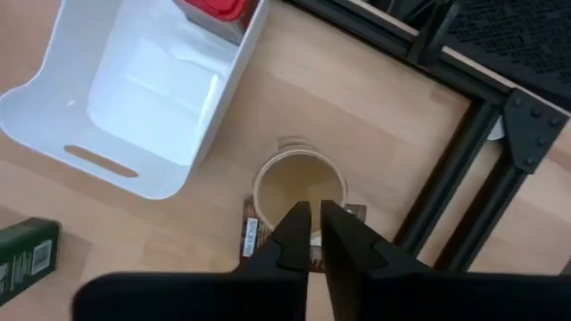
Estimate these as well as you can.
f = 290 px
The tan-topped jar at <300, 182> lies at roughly 7.0 in from the camera.
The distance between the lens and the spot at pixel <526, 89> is 10.5 in.
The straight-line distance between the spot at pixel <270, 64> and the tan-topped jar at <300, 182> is 5.6 in.
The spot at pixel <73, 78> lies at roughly 10.0 in from the camera.
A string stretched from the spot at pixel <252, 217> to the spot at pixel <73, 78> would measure 8.1 in.
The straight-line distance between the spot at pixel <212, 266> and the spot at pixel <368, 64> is 10.2 in.
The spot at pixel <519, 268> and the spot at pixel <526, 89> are 7.5 in apart.
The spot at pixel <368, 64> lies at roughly 10.7 in from the camera.
